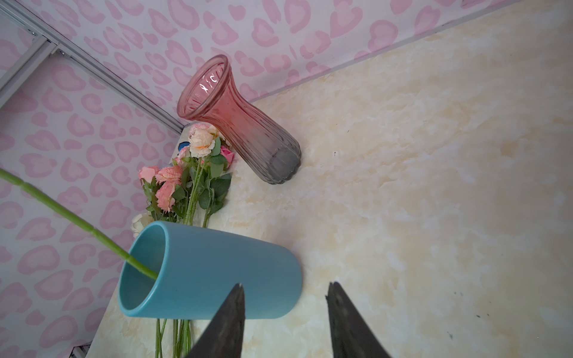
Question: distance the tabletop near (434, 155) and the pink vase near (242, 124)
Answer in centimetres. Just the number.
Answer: 28.2

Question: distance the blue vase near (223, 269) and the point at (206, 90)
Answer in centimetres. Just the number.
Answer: 24.3

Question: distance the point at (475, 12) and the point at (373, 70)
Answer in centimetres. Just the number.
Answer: 18.0

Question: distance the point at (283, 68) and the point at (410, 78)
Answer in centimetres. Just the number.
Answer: 30.8

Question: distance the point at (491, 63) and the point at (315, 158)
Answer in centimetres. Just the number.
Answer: 29.1

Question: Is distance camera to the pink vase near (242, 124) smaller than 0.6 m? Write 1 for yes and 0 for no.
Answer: 1

